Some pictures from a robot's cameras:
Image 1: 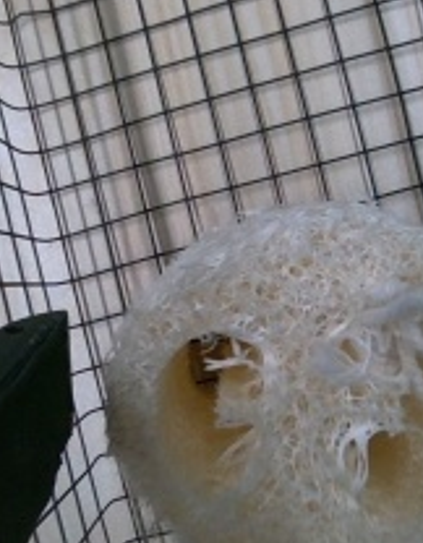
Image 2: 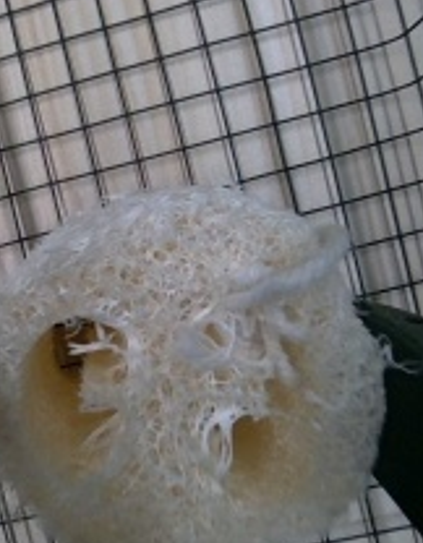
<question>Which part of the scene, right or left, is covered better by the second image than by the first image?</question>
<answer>right</answer>
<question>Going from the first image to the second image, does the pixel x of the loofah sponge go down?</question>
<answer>yes</answer>
